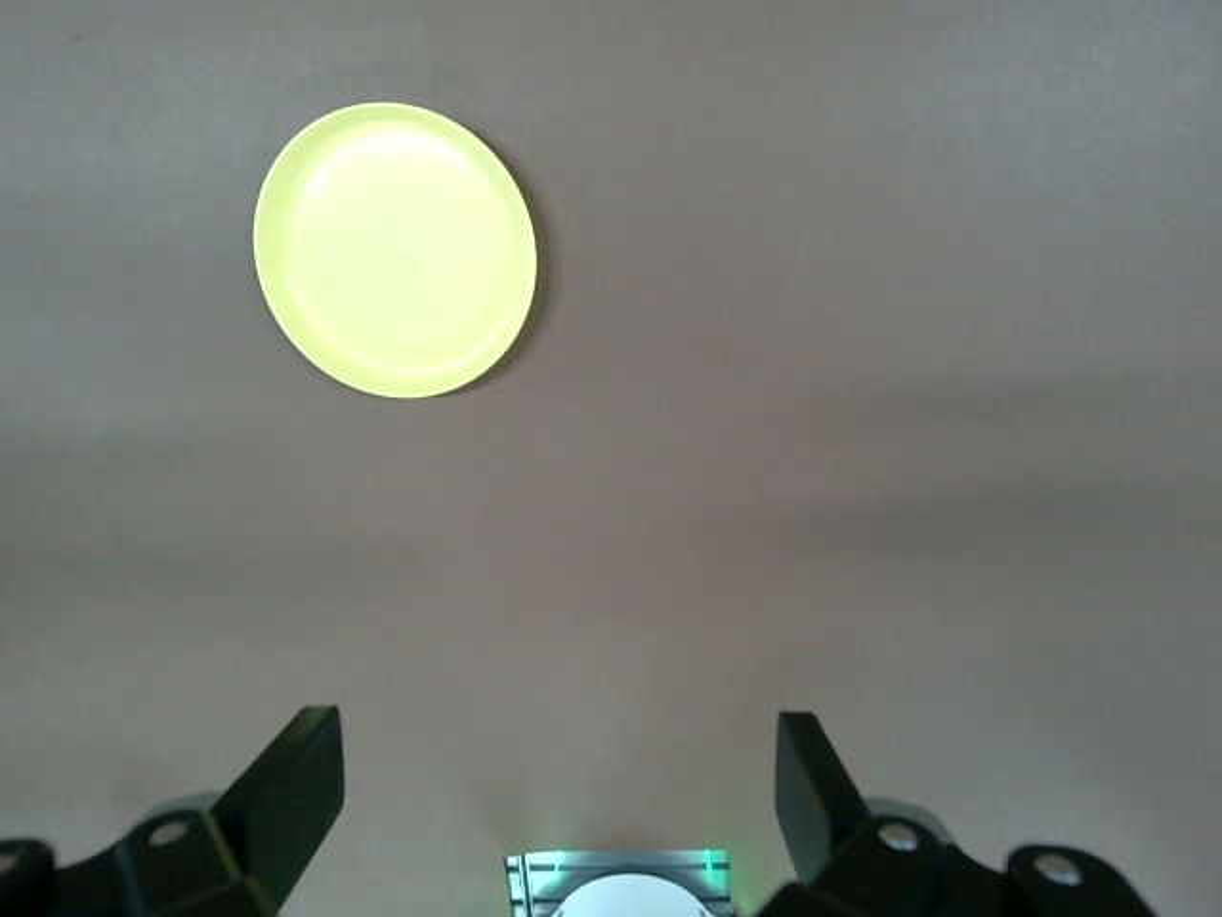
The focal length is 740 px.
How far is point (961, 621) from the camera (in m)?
0.559
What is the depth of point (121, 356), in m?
0.521
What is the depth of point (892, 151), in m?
0.464
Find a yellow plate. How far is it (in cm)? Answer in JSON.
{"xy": [392, 224], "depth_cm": 48.6}
